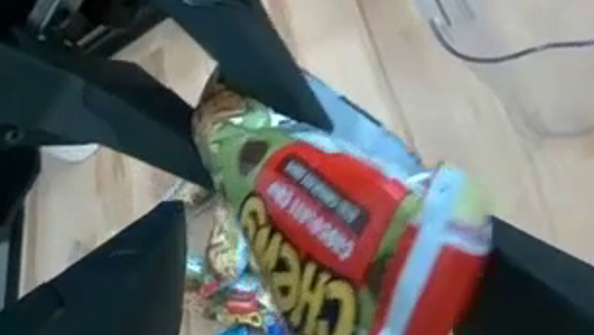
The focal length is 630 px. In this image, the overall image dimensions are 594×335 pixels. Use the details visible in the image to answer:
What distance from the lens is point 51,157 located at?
0.603 meters

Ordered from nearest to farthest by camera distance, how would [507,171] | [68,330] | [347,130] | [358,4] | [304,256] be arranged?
1. [68,330]
2. [304,256]
3. [347,130]
4. [507,171]
5. [358,4]

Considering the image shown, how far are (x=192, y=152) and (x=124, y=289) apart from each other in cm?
7.5

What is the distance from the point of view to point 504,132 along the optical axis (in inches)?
14.45

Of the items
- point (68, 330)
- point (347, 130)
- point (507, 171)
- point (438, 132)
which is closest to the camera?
point (68, 330)

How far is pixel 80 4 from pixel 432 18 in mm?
303

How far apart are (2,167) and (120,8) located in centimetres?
6.1

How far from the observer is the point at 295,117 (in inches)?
5.33

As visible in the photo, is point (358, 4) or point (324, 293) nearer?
point (324, 293)

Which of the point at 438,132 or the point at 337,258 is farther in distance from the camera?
the point at 438,132

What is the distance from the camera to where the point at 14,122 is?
15.1 cm

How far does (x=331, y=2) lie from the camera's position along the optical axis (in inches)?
18.91

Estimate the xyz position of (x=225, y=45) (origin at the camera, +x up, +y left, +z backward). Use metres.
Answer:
(0.027, 0.016, -0.137)

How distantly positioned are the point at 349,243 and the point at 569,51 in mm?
327

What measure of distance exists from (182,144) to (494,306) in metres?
0.084

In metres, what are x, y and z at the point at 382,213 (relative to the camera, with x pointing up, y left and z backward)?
(-0.006, -0.010, -0.079)

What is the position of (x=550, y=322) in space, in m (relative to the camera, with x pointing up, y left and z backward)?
(-0.017, -0.028, -0.073)

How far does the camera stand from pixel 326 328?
0.081 m

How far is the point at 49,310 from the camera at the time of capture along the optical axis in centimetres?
6.8

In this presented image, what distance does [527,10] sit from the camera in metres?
0.387

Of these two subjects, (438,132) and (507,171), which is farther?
(438,132)

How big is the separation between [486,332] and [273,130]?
48 mm

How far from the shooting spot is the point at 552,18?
1.236ft
